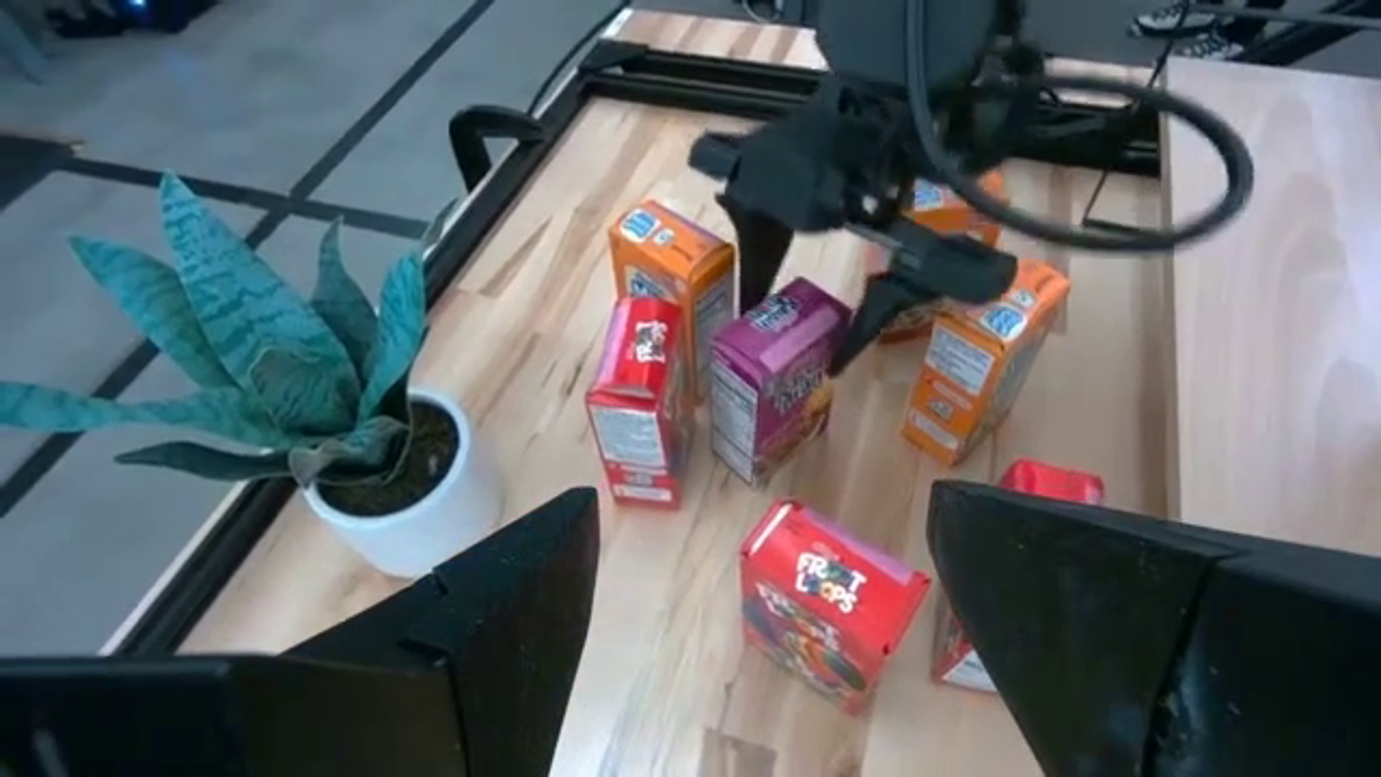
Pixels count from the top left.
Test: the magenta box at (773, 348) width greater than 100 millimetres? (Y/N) N
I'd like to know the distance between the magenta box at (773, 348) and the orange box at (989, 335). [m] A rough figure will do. approx 0.12 metres
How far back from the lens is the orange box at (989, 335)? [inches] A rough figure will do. Depth: 15 inches.
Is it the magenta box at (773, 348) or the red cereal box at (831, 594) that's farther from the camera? The magenta box is more distant.
